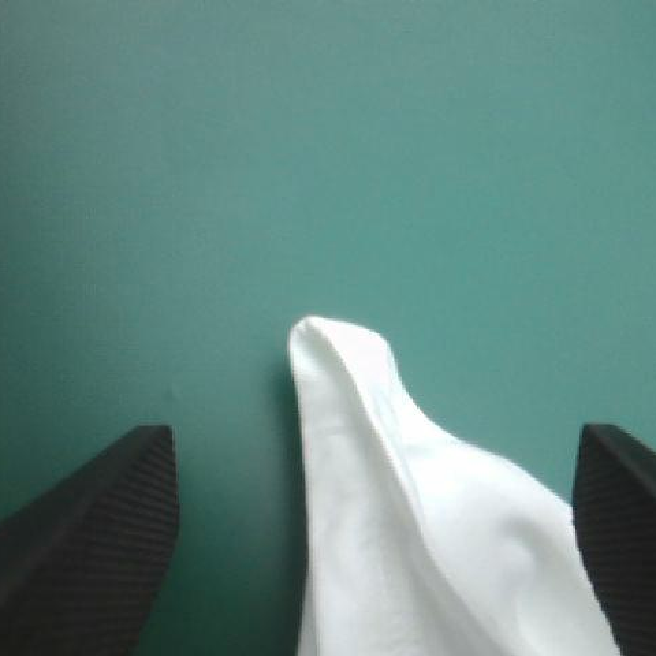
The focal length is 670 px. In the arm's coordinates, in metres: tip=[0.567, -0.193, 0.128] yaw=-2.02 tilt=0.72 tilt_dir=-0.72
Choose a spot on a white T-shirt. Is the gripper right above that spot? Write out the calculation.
White T-shirt: at (394, 533)
Where the gripper would land: (343, 485)
Gap right in the picture ≈ 0.012 m
Gap up in the picture ≈ -0.011 m
Picture right, in the arm's axes = (cos(yaw), sin(yaw)) = (cos(-2.02), sin(-2.02)) = (-0.434, -0.901)
Picture up, in the arm's axes = (-sin(yaw), cos(yaw)) = (0.901, -0.434)
Move = gap right * picture right + gap up * picture up = 0.012 * (-0.434, -0.901) + (-0.011) * (0.901, -0.434) = (-0.015, -0.006) m
Target = tip + move = (0.567, -0.193) + (-0.015, -0.006) = (0.552, -0.199) m
Distance to move = sqrt((-0.015)^2 + (-0.006)^2) = 0.016 m
Lined up (within 0.02 m)? 0.016 < 0.02, so yes
